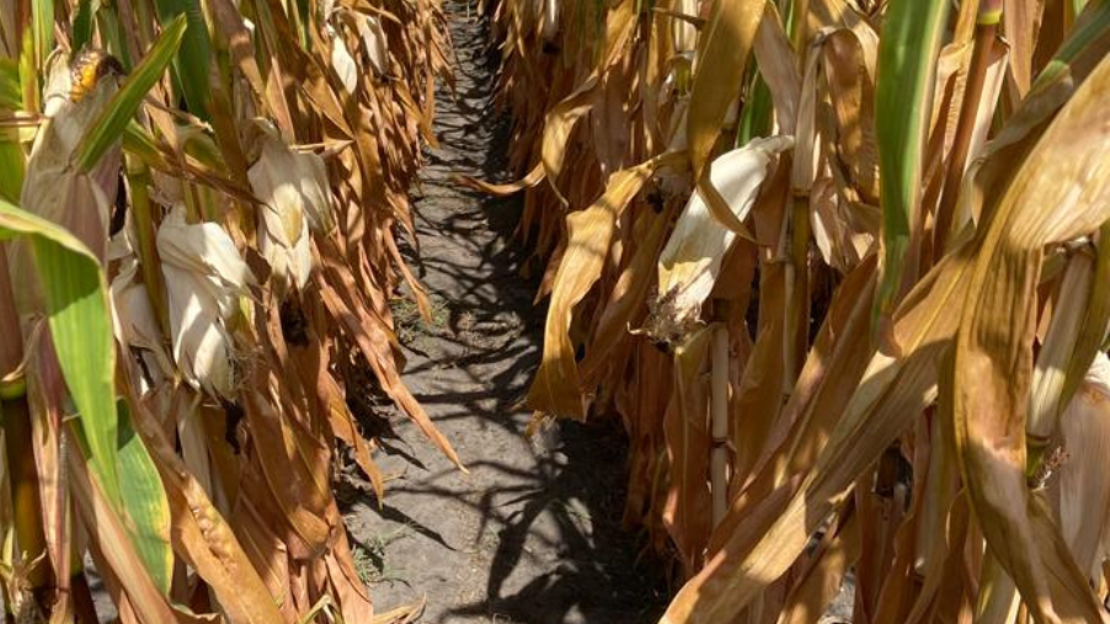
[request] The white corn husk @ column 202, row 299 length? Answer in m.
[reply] approximately 0.23 m
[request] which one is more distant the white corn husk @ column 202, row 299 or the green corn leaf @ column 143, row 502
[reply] the white corn husk
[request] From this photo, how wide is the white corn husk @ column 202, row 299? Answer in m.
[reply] approximately 0.10 m
